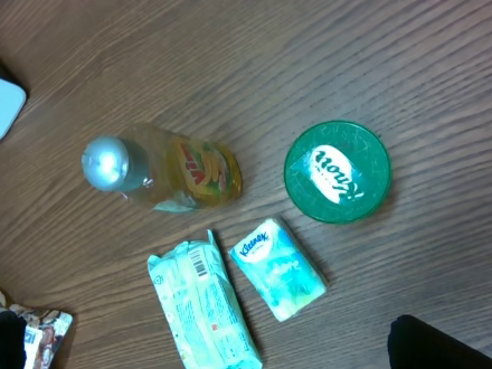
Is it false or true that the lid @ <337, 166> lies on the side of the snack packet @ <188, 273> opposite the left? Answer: True
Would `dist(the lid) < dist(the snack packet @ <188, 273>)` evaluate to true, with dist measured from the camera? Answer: Yes
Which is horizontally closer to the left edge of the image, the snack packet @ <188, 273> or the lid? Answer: The snack packet
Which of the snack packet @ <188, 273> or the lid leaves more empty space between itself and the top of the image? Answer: The snack packet
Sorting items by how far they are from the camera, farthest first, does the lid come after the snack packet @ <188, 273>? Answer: Yes
